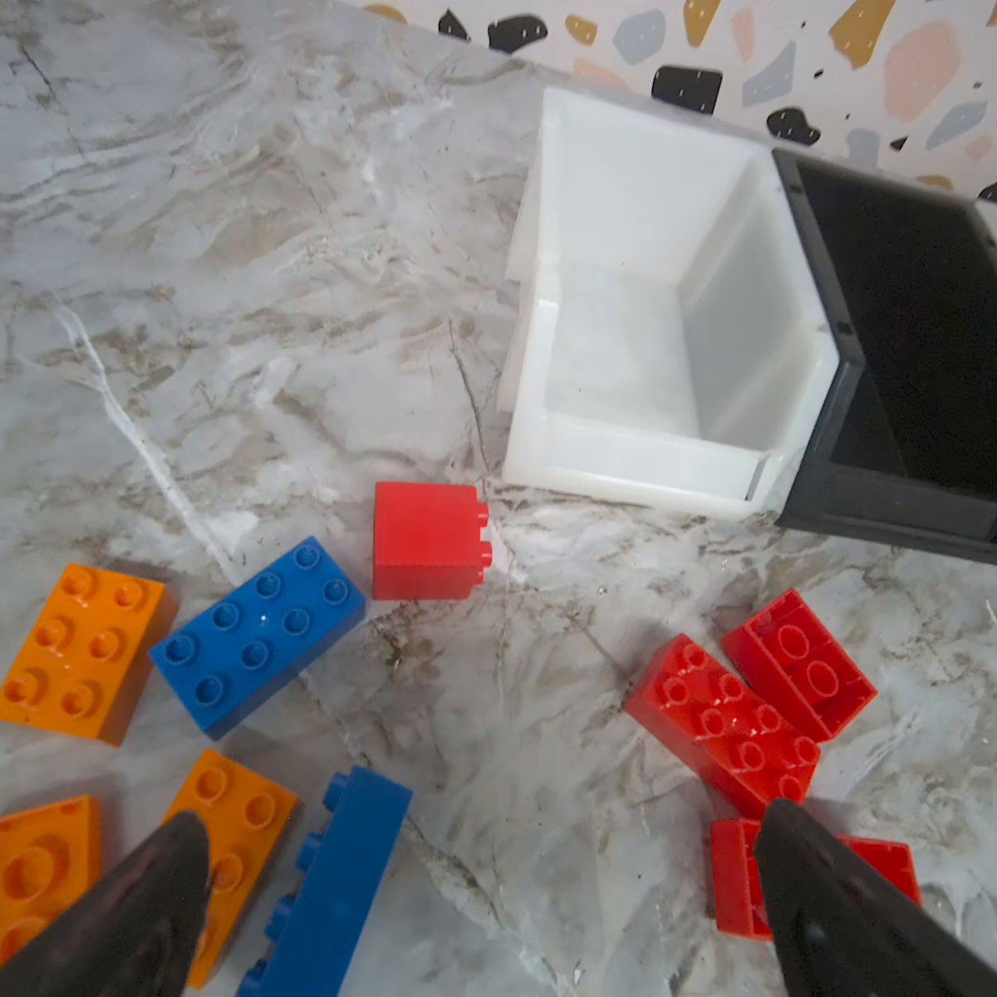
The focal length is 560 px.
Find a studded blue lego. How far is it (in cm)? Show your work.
Pixel: (261, 635)
Opposite edges: (231, 593), (292, 678)
Span in the image = sqrt((292 - 231)^2 + (678 - 593)^2) = 105 px
Actual span: about 3.5 cm
Distance = focal length * actual span / span in the image = 560 * 3.5 / 105 = 18.7 cm
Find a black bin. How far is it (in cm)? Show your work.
Pixel: (959, 413)
Opposite edges: (933, 190), (937, 552)
Span in the image = sqrt((937 - 933)^2 + (552 - 190)^2) = 362 px
Actual span: about 18.6 cm
Distance = focal length * actual span / span in the image = 560 * 18.6 / 362 = 28.8 cm
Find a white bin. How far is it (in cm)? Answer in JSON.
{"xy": [670, 358], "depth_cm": 31.3}
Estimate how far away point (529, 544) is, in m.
0.246
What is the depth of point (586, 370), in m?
0.296
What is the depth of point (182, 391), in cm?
24.6
